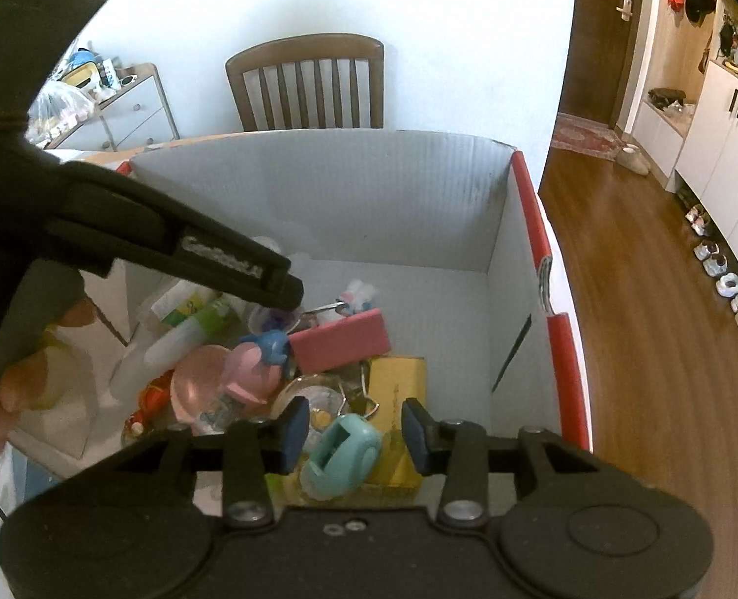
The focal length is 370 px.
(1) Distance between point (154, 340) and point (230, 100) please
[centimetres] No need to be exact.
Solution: The actual distance between point (154, 340) and point (230, 100) is close to 106 cm.
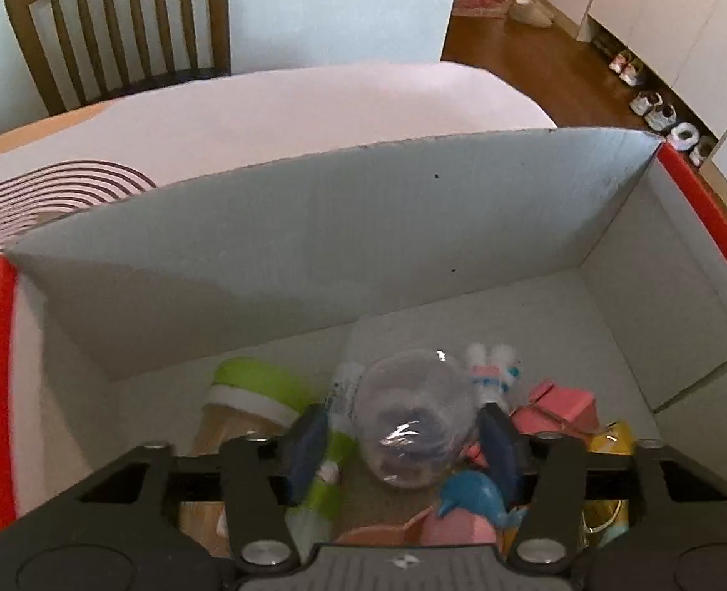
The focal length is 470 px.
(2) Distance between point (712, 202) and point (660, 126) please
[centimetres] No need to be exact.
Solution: The actual distance between point (712, 202) and point (660, 126) is close to 190 cm.
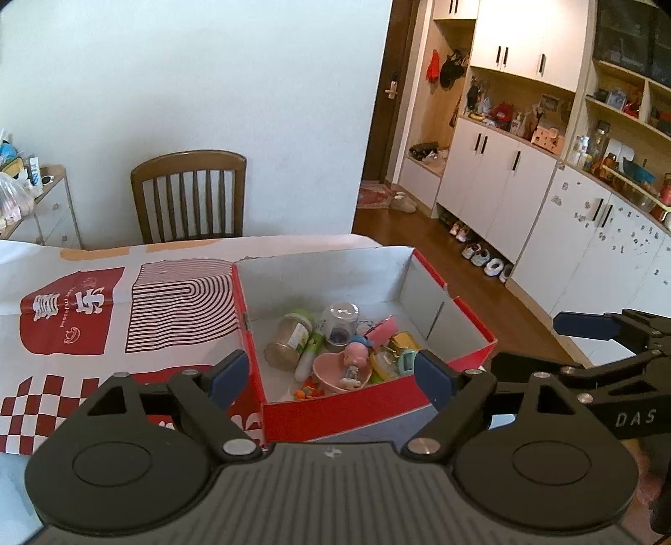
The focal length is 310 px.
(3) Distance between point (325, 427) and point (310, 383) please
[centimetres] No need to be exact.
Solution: The actual distance between point (325, 427) and point (310, 383) is close to 7 cm.
